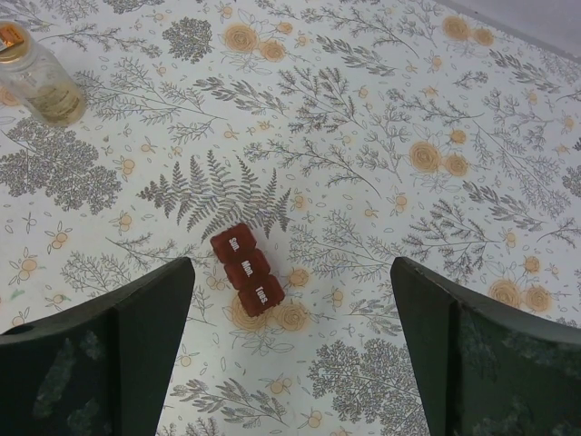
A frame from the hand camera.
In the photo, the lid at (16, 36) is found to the left of the gripper.
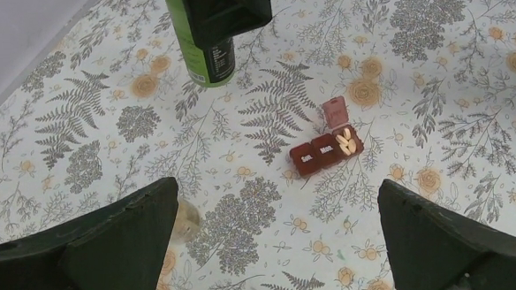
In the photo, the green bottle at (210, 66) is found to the left of the gripper.
